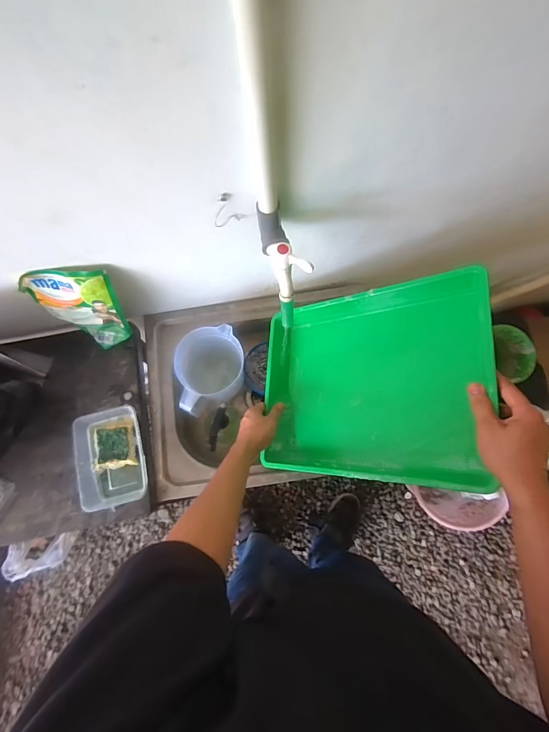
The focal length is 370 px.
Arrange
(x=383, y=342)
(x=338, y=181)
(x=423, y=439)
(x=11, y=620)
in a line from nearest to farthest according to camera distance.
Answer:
(x=338, y=181) < (x=423, y=439) < (x=383, y=342) < (x=11, y=620)

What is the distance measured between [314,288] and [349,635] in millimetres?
623

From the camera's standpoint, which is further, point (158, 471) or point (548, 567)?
point (158, 471)

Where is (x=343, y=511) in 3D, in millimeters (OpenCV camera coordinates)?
(244, 511, 1284)

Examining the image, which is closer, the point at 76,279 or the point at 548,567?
the point at 548,567

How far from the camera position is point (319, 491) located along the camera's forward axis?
135.9cm

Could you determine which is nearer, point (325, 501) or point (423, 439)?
point (423, 439)

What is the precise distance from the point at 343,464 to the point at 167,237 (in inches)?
18.16

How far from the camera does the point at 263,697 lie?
16.69 inches

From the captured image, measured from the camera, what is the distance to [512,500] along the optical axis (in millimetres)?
398

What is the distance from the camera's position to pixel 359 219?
0.608m

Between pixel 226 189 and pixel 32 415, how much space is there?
0.542 metres

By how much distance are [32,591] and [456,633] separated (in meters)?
1.474

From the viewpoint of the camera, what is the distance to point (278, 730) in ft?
1.362

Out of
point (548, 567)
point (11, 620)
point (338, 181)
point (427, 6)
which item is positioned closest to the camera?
point (427, 6)

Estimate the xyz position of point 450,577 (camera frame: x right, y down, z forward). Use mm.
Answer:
(622, 749, 1295)

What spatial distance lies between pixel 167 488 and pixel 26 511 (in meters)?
0.256

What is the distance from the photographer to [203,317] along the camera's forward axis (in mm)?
817

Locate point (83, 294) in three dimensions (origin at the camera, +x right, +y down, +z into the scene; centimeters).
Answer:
(-32.0, -11.9, 61.2)

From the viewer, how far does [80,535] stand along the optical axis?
1.326m

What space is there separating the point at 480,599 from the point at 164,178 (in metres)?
1.582

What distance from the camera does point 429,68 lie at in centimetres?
36.4

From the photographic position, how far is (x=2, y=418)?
62.4 cm
